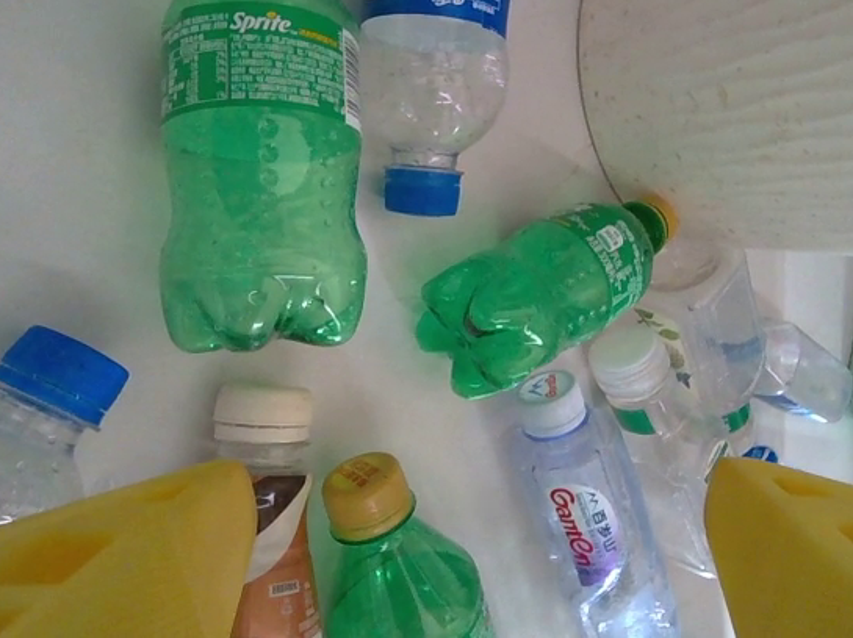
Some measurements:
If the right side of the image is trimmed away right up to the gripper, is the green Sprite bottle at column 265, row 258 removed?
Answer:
No.
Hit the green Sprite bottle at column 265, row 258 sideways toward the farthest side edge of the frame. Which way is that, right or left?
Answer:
Right.
